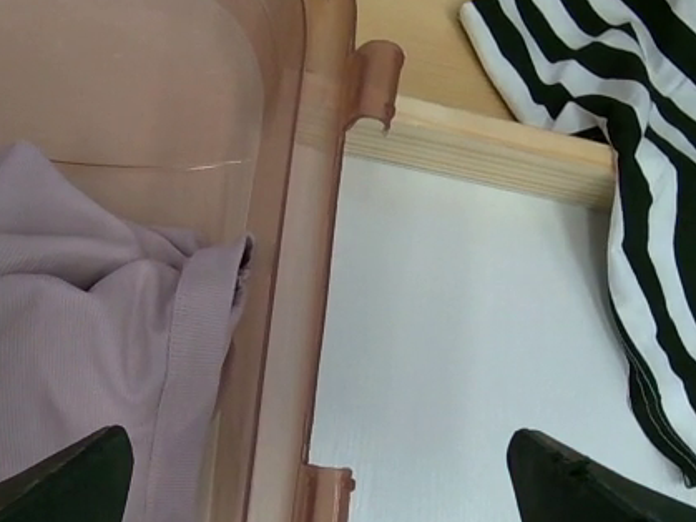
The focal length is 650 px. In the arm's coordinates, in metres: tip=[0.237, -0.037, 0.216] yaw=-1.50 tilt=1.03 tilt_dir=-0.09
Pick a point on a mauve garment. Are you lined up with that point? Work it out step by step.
Mauve garment: pixel (7, 321)
Going straight down, the gripper lands at: (254, 443)
Offset right in the picture ≈ -0.097 m
Offset up in the picture ≈ 0.045 m
Picture right, in the arm's axes = (cos(yaw), sin(yaw)) = (cos(-1.50), sin(-1.50)) = (0.071, -0.997)
Picture up, in the arm's axes = (-sin(yaw), cos(yaw)) = (0.997, 0.071)
Move = offset right * picture right + offset up * picture up = -0.097 * (0.071, -0.997) + 0.045 * (0.997, 0.071) = (0.038, 0.100) m
Target = tip + move = (0.237, -0.037) + (0.038, 0.100) = (0.275, 0.063) m
Length of the move = sqrt(0.038^2 + 0.100^2) = 0.107 m
Lined up (within 0.02 m)? 0.107 >= 0.02, so no
